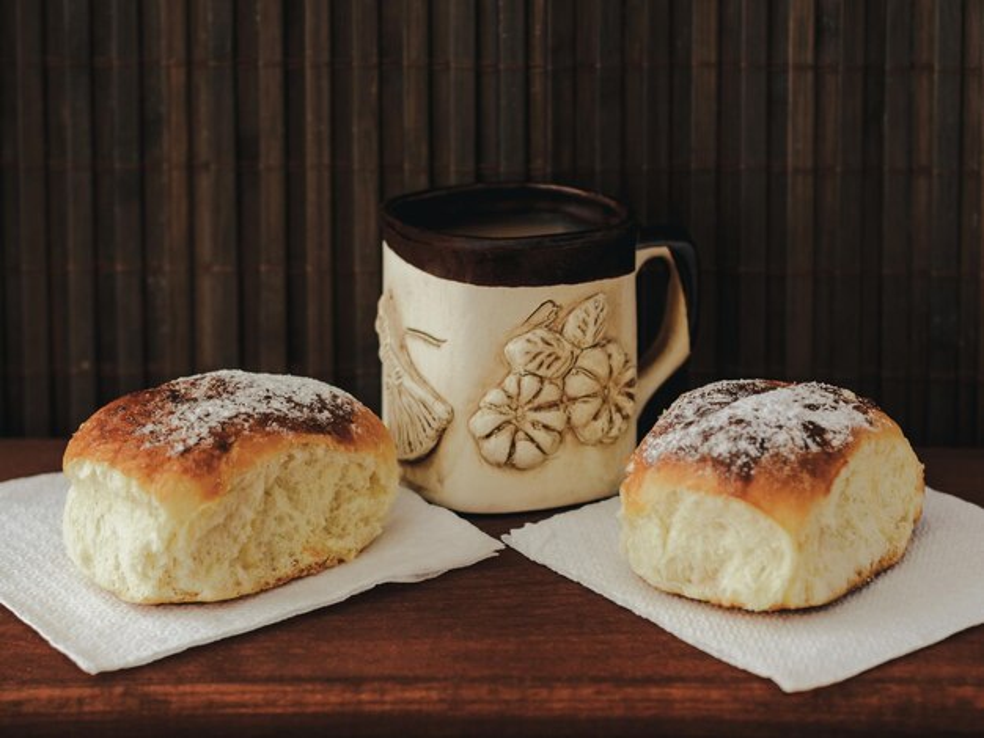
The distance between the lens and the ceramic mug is 0.733 m.
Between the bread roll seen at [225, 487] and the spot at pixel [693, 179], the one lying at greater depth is the spot at pixel [693, 179].
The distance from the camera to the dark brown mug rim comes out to 0.728 m.
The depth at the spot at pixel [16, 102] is 0.827 m.
